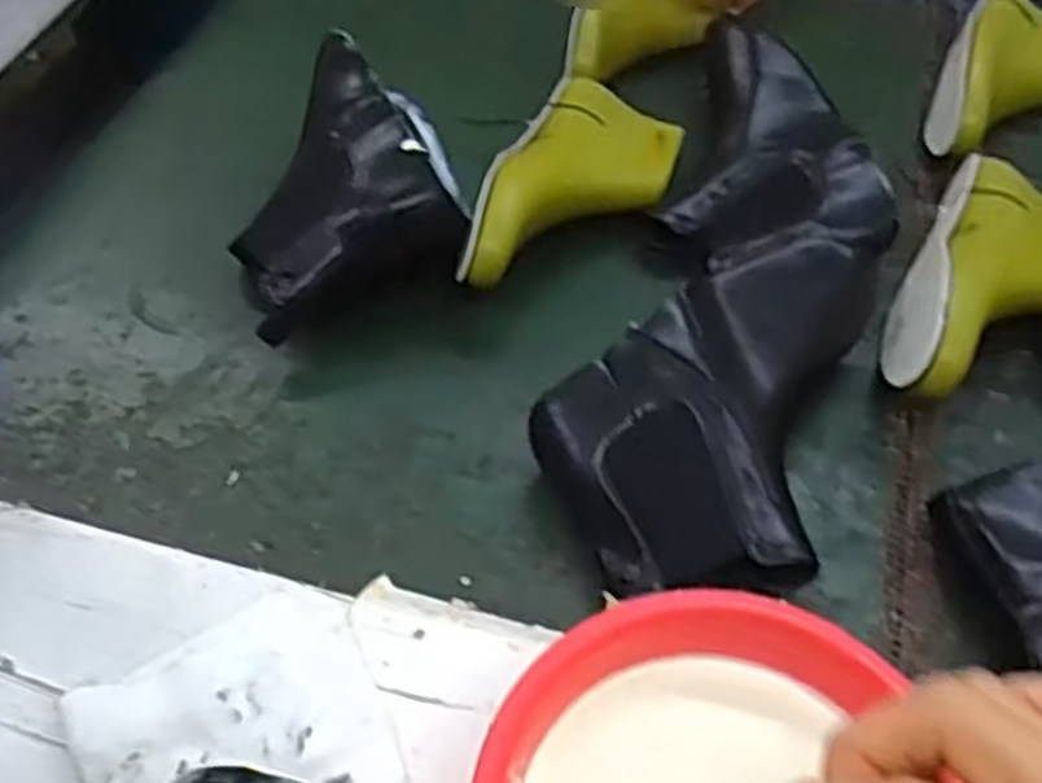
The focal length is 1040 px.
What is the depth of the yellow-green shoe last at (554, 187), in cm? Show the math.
Opposite edges: (632, 107), (477, 287)
Actual size ≈ 16.9 cm
Apparent size = sqrt((632 - 477)^2 + (287 - 107)^2) = 238 px
Distance from the camera = focal length * actual size / apparent size = 1040 * 16.9 / 238 = 73.8 cm
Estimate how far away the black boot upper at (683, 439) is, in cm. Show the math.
Opposite edges: (782, 245), (782, 593)
Actual size ≈ 20.3 cm
Apparent size = 593 - 245 = 348 px
Distance from the camera = focal length * actual size / apparent size = 1040 * 20.3 / 348 = 60.7 cm
